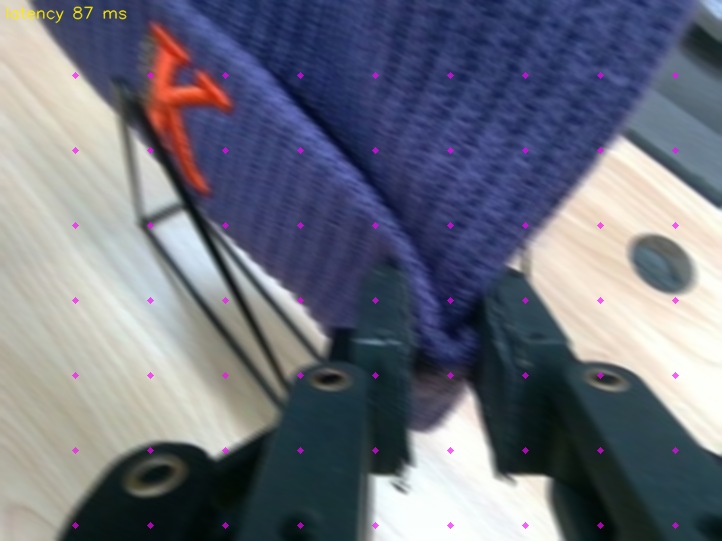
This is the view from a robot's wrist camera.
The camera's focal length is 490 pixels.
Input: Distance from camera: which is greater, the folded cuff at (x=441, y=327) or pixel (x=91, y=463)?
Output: pixel (x=91, y=463)
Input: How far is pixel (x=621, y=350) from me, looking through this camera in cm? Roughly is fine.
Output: 30
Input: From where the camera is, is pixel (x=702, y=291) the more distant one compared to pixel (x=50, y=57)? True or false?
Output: False
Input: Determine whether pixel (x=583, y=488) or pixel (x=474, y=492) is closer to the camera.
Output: pixel (x=583, y=488)
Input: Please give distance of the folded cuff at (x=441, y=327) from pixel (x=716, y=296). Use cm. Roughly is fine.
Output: 33
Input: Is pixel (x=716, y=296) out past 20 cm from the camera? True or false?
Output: True
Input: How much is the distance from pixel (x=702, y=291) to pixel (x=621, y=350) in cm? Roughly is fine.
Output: 9
